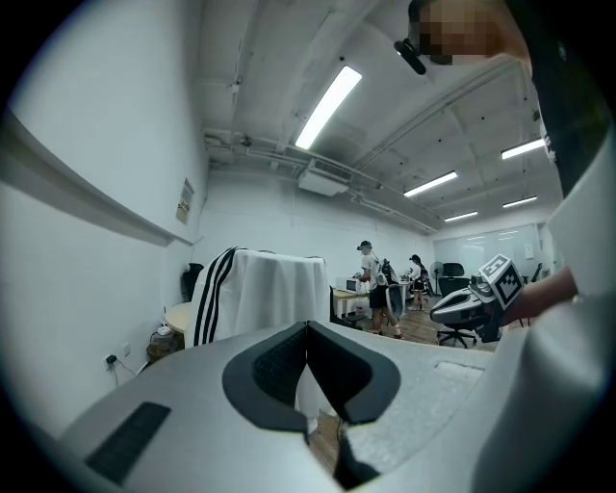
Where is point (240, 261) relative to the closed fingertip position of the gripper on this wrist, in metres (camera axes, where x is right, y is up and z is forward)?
(-0.173, 0.019, 0.224)

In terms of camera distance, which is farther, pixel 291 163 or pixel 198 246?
pixel 291 163

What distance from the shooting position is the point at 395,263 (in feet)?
14.418

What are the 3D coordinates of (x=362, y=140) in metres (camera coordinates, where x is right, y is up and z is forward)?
(1.000, 1.984, 2.239)

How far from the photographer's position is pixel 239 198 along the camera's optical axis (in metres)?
2.556

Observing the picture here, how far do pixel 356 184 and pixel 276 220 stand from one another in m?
2.052

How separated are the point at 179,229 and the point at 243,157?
1801 mm

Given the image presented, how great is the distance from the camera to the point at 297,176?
119.32 inches

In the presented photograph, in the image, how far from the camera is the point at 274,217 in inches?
111.78

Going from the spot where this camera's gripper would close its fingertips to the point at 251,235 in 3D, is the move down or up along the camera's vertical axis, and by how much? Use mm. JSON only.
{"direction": "up", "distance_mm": 276}

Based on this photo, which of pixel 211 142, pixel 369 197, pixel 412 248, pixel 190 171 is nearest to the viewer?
pixel 190 171

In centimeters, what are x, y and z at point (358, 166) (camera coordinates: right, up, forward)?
(111.5, 180.4, 288.5)

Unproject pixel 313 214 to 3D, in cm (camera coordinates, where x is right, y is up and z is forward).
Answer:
(11.6, 75.0, 323.3)

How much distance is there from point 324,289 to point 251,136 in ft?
7.620

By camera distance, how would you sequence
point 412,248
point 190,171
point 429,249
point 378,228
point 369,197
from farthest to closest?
point 429,249 > point 412,248 > point 378,228 > point 369,197 > point 190,171

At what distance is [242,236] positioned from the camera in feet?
8.275

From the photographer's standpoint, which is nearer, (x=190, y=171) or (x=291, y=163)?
(x=190, y=171)

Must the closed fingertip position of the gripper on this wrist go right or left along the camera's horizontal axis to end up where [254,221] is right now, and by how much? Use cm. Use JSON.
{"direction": "left", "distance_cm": 102.7}

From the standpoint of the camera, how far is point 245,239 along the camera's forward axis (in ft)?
8.357

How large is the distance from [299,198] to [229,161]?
1621 mm

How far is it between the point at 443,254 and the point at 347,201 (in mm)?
5289

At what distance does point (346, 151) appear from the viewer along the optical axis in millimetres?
2584

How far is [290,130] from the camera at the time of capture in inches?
72.65

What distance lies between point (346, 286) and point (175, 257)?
267.6cm

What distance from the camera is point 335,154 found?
2.692 m

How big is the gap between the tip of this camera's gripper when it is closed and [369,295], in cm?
250.7

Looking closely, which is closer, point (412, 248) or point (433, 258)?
point (412, 248)
